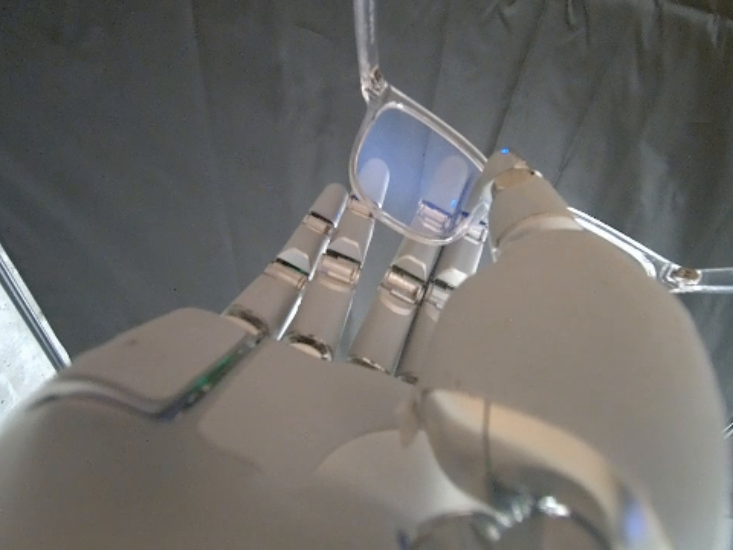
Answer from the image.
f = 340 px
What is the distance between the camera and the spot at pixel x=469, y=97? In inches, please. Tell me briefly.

The z-distance from the camera to the spot at pixel x=469, y=97 is 17.1 in.

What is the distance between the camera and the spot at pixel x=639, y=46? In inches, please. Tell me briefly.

The z-distance from the camera to the spot at pixel x=639, y=46 is 15.6 in.

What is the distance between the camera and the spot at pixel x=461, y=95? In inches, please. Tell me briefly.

The z-distance from the camera to the spot at pixel x=461, y=95 is 17.1 in.

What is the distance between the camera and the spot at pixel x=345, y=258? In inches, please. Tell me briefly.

The z-distance from the camera to the spot at pixel x=345, y=258 is 5.3 in.

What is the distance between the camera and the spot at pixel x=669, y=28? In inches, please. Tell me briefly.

The z-distance from the camera to the spot at pixel x=669, y=28 is 15.2 in.

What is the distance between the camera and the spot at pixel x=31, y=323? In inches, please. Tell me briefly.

The z-distance from the camera to the spot at pixel x=31, y=323 is 28.0 in.

